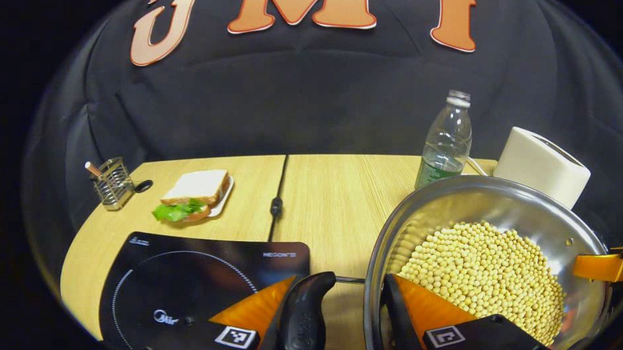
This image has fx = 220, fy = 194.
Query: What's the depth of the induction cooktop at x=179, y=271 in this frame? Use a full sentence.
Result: Looking through the camera, the induction cooktop at x=179, y=271 is about 17.5 centimeters away.
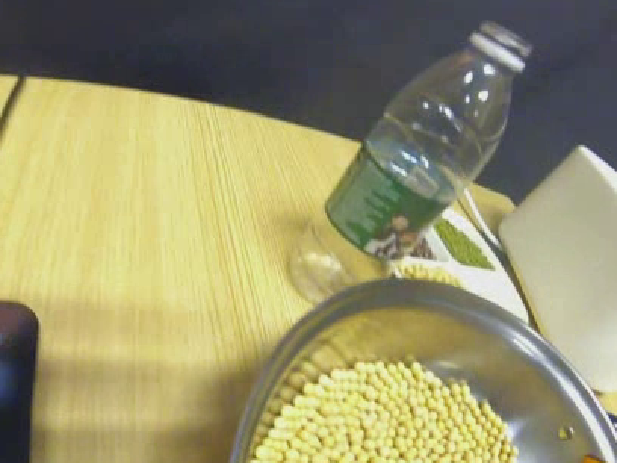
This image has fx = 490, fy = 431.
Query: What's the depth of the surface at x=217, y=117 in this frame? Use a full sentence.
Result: Looking through the camera, the surface at x=217, y=117 is about 45.6 centimeters away.
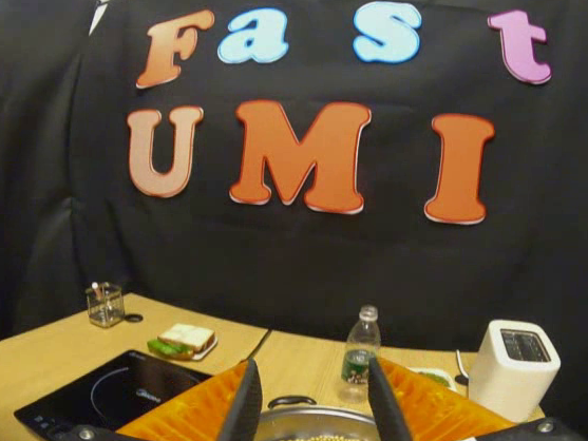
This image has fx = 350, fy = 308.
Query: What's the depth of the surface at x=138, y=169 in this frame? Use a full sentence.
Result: Looking through the camera, the surface at x=138, y=169 is about 91.1 centimeters away.
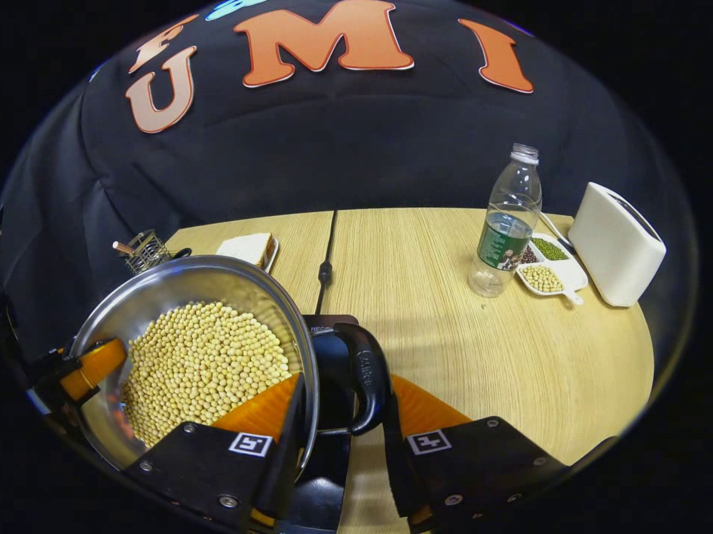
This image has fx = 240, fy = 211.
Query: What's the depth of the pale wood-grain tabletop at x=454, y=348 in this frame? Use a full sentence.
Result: Looking through the camera, the pale wood-grain tabletop at x=454, y=348 is about 28.4 centimeters away.
